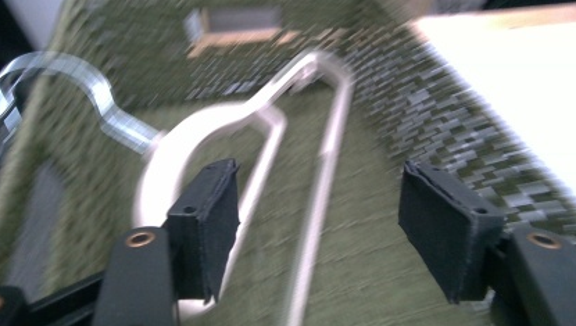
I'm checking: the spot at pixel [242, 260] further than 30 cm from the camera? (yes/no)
no
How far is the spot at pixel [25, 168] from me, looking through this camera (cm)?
14.3 cm
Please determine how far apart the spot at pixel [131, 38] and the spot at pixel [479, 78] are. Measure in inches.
16.5 in
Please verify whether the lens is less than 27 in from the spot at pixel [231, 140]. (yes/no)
yes
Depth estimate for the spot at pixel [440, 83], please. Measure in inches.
8.3 in
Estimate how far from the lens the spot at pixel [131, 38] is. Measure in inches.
10.5 in
